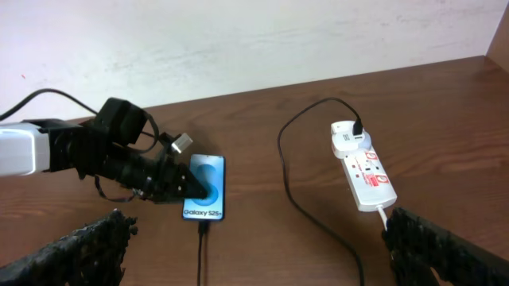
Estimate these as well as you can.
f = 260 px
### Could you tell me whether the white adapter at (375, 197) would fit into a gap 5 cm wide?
nope

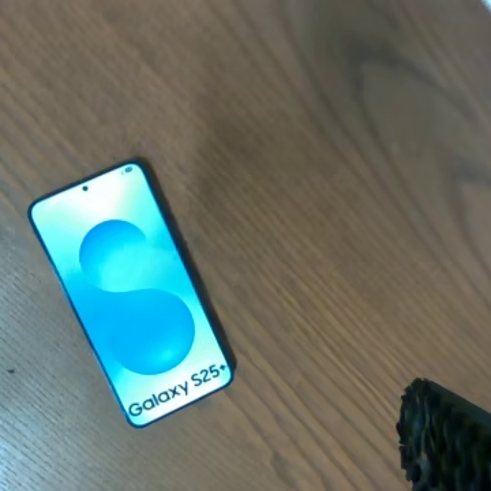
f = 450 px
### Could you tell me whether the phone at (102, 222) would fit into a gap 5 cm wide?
nope

